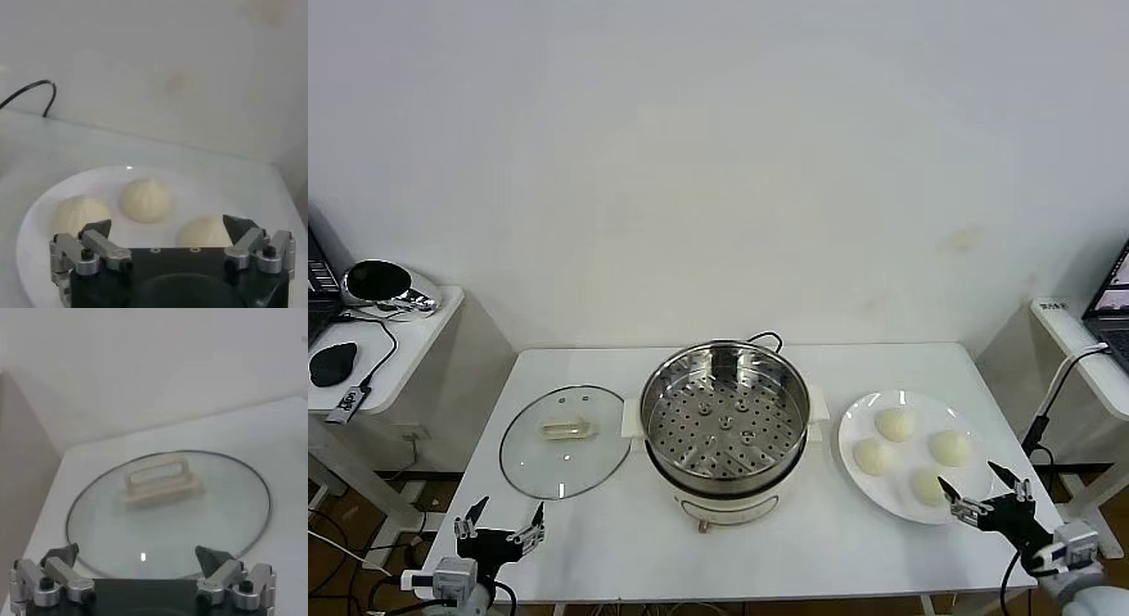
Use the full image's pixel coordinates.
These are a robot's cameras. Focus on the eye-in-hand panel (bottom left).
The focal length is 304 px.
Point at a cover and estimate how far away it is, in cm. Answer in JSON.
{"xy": [167, 510], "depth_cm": 41.8}
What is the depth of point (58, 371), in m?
0.599
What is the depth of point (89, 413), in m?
0.642
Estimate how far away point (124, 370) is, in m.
0.593
